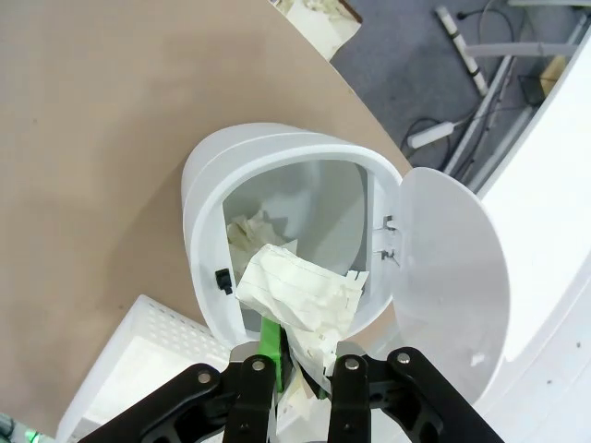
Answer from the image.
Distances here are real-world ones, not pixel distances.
The Euclidean distance from the spot at column 388, row 140 to the spot at column 309, row 300 measures 0.263 m.
In this image, the depth of the spot at column 388, row 140 is roughly 0.329 m.
With the spot at column 162, row 121 set to zero depth, the spot at column 539, row 271 sits at 0.335 m.
Depth-wise, the spot at column 45, row 195 exceeds the spot at column 309, row 300 by 0.121 m.
Along the camera's viewing axis, the spot at column 48, row 274 is 0.257 m out.
As far as I can tell, the spot at column 271, row 296 is 0.113 m from the camera.
